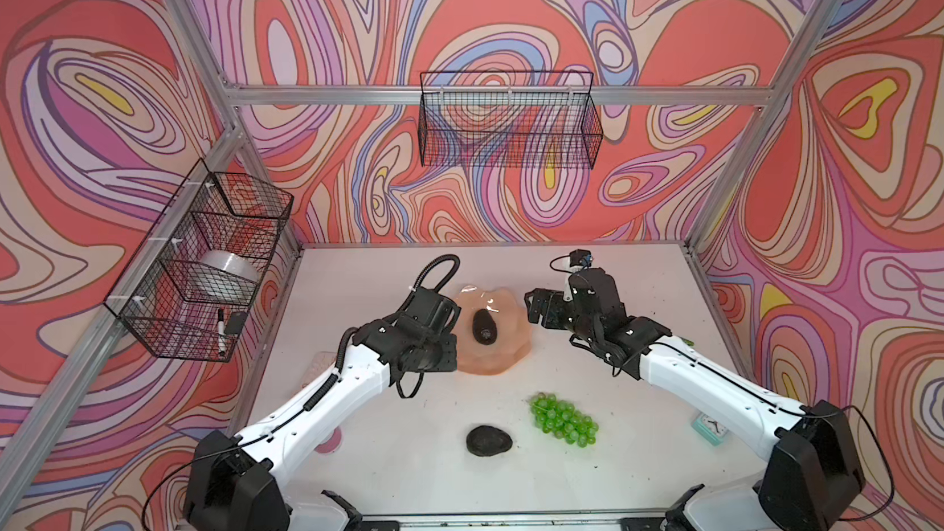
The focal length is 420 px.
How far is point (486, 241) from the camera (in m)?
1.28
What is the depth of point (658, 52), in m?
0.88
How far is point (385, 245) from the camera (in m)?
1.27
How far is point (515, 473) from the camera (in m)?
0.84
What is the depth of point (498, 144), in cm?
104.0
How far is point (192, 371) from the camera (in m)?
0.83
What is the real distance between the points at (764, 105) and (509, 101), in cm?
57.3
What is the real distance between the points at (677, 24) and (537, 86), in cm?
29.5
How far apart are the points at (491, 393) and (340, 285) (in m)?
0.68
